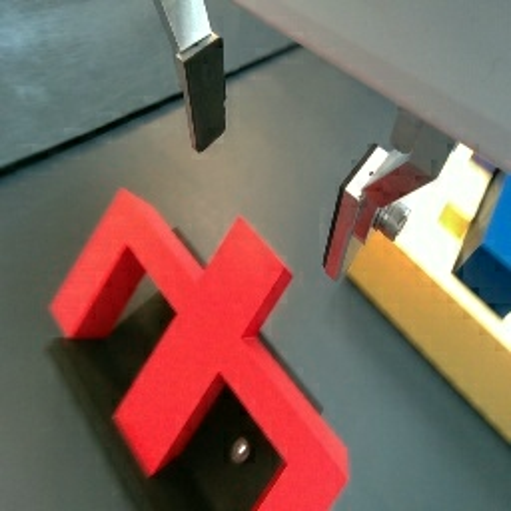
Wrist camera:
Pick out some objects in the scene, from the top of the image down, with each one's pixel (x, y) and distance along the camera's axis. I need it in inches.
1. blue block: [488, 270]; 8.2 in
2. yellow wooden box: [410, 280]; 9.1 in
3. red plastic part: [210, 344]; 5.8 in
4. black base plate: [98, 372]; 6.7 in

